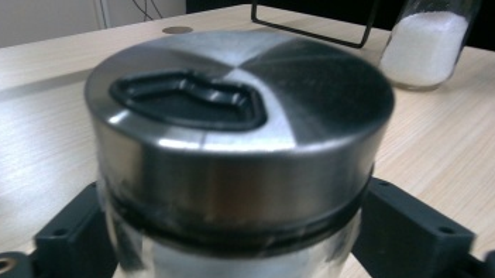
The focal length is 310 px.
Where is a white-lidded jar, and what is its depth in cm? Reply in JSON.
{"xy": [430, 31], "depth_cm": 29.3}
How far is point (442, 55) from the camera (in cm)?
29.7
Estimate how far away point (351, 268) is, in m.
0.150
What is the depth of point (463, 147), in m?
0.235
